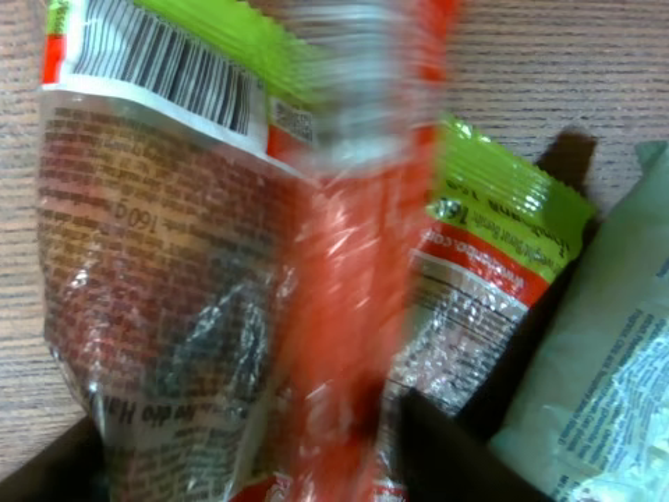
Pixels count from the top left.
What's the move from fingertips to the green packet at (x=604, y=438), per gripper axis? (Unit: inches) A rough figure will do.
right: 3 / down: 1 / forward: 0
